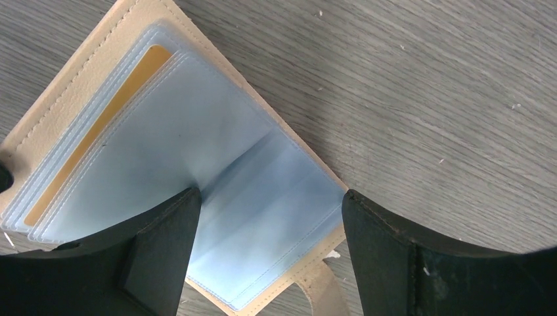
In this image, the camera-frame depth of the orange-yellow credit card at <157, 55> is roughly 100 millimetres.
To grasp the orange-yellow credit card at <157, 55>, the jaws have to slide left.
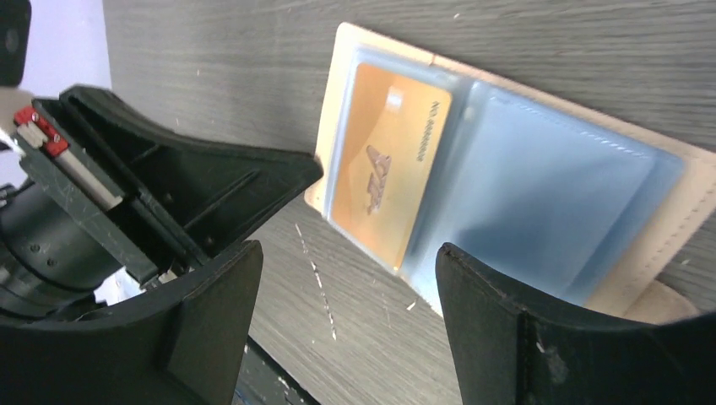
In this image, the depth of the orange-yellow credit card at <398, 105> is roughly 158 millimetres.
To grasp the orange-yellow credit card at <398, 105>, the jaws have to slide right.
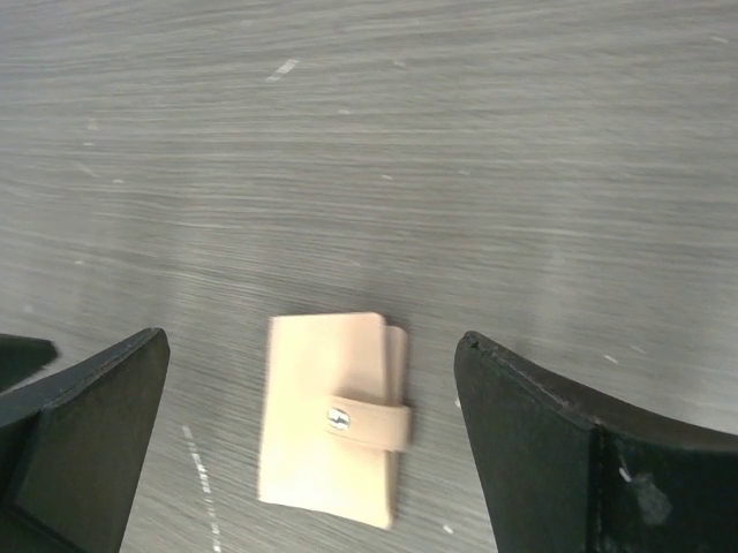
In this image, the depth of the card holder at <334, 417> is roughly 258 millimetres.
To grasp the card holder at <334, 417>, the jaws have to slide right.
